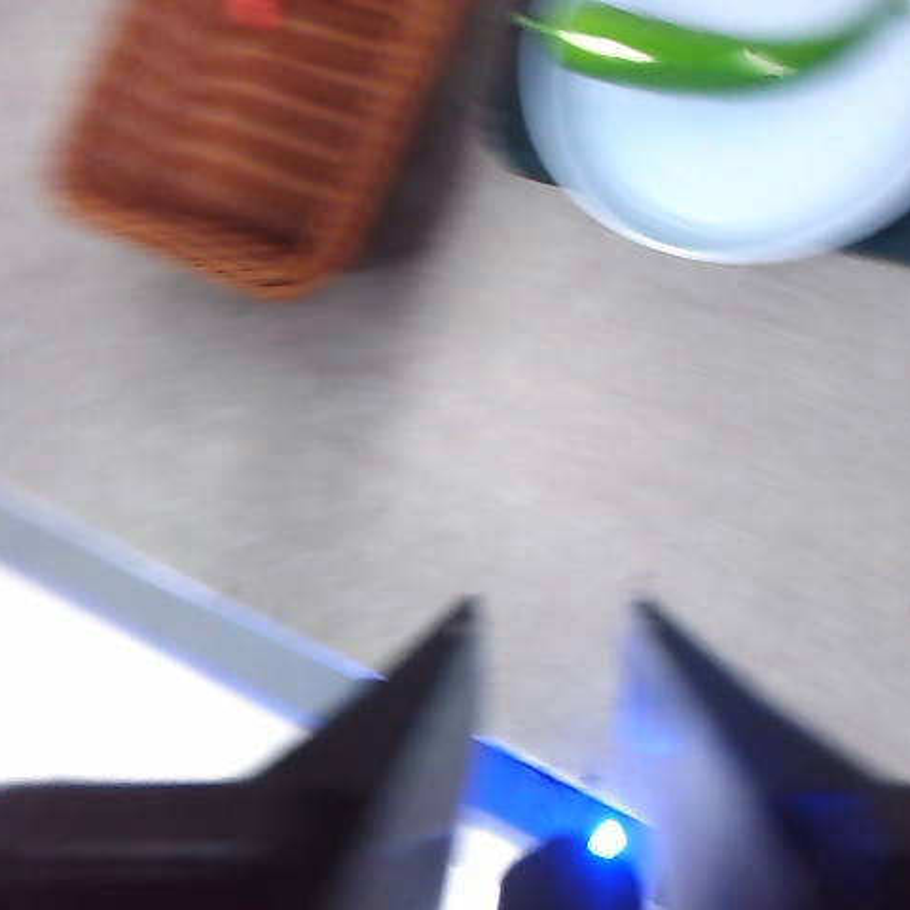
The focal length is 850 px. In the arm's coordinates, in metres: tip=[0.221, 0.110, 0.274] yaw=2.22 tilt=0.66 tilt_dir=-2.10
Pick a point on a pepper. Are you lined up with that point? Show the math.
Pepper: pixel (711, 48)
Going straight down, the gripper lands at: (719, 644)
Offset right in the image ~ 0.010 m
Offset up in the image ~ 0.261 m
Image right, in the arm's axes = (cos(yaw), sin(yaw)) = (cos(2.22), sin(2.22)) = (-0.605, 0.797)
Image up, in the arm's axes = (-sin(yaw), cos(yaw)) = (-0.797, -0.605)
Move = offset right * image right + offset up * image up = 0.010 * (-0.605, 0.797) + 0.261 * (-0.797, -0.605) = (-0.214, -0.150) m
New position = tip + move = (0.221, 0.110) + (-0.214, -0.150) = (0.007, -0.040) m
Length of the move = sqrt((-0.214)**2 + (-0.150)**2) = 0.261 m
Lined up (within 0.02 m)? 0.261 >= 0.02, so no
